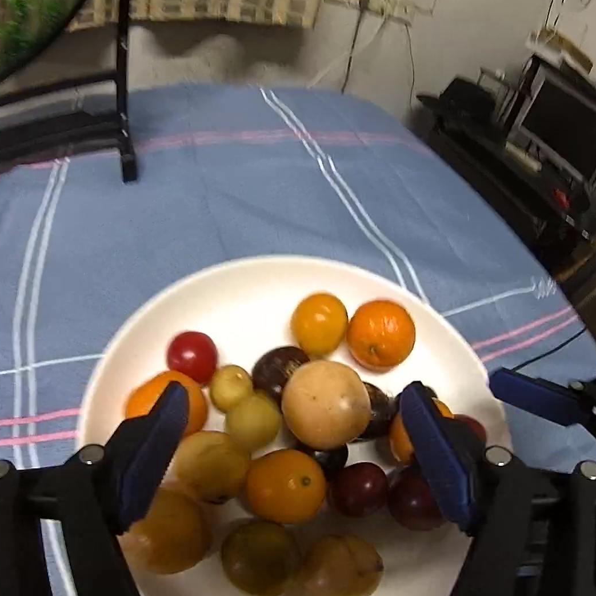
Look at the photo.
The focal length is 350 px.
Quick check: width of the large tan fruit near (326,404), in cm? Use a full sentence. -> The real width of the large tan fruit near (326,404) is roughly 4.2 cm.
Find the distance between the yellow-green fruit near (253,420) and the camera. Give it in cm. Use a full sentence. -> In camera coordinates, the yellow-green fruit near (253,420) has a depth of 17.3 cm.
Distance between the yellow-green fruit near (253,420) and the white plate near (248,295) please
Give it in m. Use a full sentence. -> Measured in 3D, the distance from the yellow-green fruit near (253,420) to the white plate near (248,295) is 0.090 m.
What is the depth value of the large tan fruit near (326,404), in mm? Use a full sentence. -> Along the camera's viewing axis, the large tan fruit near (326,404) is 154 mm out.
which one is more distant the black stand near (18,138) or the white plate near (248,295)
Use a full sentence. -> Between the black stand near (18,138) and the white plate near (248,295), the greater distance from the camera belongs to the black stand.
